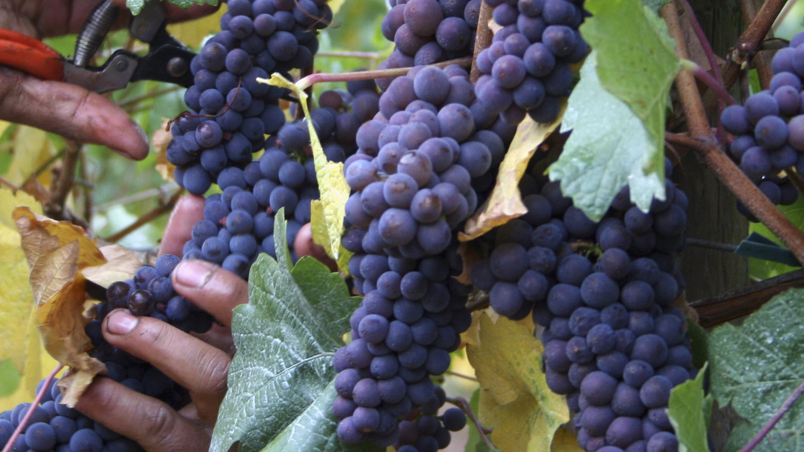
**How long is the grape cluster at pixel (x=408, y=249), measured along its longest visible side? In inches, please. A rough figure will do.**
7 inches.

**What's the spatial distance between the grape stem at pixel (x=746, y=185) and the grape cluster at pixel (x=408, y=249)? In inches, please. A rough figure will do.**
6 inches.

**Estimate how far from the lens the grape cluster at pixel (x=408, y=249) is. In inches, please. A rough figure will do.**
22 inches.

